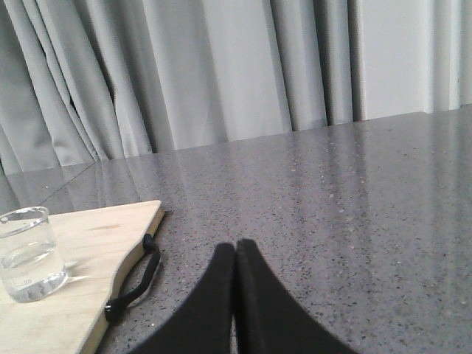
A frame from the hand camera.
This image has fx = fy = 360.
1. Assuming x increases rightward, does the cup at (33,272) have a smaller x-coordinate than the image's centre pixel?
yes
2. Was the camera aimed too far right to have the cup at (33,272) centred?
yes
